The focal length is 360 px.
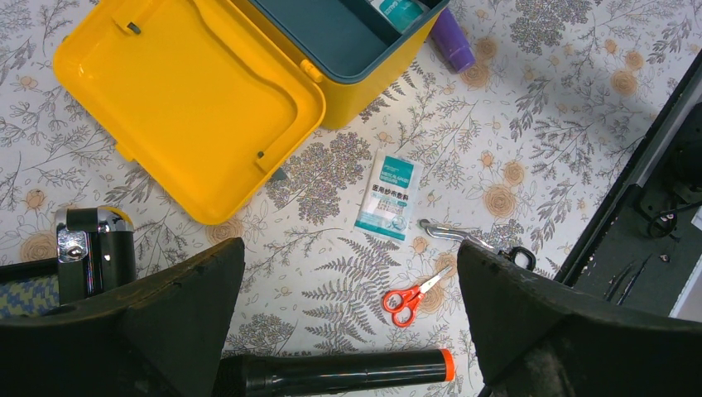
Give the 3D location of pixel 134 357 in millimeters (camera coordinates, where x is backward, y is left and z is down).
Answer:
(-77, 47, 34)

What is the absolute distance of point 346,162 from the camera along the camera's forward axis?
16.57 inches

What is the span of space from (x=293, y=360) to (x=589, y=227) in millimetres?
393

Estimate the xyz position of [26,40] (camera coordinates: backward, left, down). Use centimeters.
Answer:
(-39.7, 36.7, -18.2)

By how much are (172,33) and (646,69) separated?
2.003ft

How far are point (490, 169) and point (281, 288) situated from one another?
28.9cm

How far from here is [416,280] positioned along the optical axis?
408 mm

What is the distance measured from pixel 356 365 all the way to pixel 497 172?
28.2cm

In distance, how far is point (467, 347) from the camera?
402 millimetres

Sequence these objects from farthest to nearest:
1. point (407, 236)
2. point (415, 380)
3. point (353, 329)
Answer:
point (407, 236) → point (353, 329) → point (415, 380)

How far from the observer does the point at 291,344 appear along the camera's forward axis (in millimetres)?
379

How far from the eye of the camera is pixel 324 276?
1.297 ft

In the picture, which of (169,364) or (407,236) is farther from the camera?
(407,236)

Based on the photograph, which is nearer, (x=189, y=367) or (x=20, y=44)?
(x=189, y=367)

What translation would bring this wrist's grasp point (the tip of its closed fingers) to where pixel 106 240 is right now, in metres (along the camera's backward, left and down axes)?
(-0.021, 0.117, 0.000)

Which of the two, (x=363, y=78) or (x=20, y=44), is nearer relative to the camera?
(x=363, y=78)

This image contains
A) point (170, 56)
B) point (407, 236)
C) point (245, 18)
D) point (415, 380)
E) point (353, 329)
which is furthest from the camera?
point (407, 236)

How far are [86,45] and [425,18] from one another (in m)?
0.310

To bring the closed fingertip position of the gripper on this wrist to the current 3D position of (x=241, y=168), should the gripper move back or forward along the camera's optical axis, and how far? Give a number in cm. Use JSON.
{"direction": "forward", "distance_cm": 17.6}

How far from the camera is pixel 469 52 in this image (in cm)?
43.6

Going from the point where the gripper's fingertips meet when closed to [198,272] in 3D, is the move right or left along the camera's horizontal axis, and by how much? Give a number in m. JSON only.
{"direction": "left", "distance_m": 0.045}

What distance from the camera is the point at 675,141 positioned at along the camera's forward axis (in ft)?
1.569

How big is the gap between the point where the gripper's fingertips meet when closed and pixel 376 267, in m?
0.263

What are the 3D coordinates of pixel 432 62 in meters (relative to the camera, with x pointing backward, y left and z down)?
(-0.457, -0.103, -0.181)

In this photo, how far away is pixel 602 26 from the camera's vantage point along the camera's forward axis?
19.74 inches

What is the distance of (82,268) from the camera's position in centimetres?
16.2

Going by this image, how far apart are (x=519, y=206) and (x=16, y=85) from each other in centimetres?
59.3
